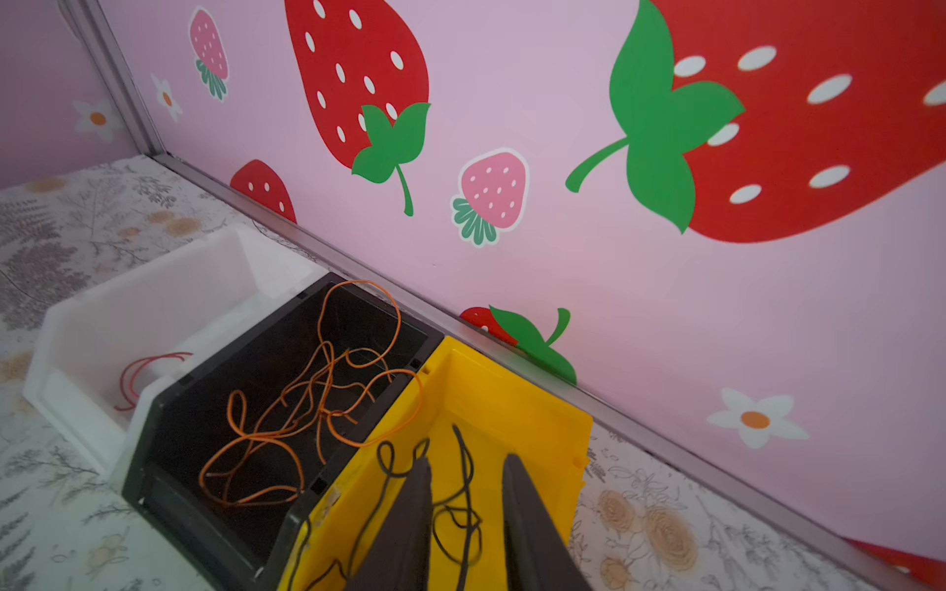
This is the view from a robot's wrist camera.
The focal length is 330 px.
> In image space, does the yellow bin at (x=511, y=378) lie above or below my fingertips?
above
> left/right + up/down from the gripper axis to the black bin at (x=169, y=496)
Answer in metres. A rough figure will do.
0.17 m to the left; 0.10 m down
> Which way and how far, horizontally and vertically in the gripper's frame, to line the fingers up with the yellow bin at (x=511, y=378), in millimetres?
35 mm to the right; 78 mm down
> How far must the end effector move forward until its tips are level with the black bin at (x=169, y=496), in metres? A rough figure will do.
0.06 m
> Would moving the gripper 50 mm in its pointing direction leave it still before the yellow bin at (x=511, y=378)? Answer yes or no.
yes
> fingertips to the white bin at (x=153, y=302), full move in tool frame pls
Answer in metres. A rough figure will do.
0.26 m to the left; 0.05 m down; 0.19 m forward
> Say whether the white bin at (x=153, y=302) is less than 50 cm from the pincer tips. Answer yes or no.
yes
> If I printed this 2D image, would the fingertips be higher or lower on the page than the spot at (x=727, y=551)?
higher
